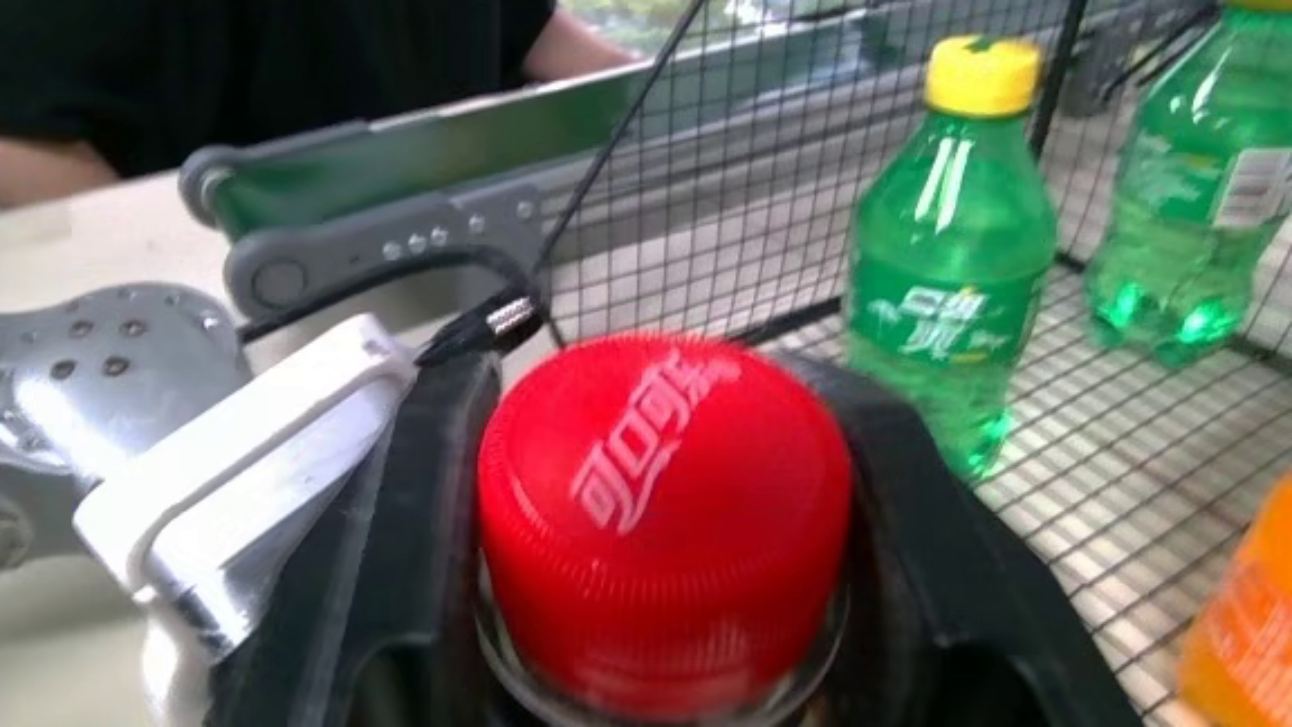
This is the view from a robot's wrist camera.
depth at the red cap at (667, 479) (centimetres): 7
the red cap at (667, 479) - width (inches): 1
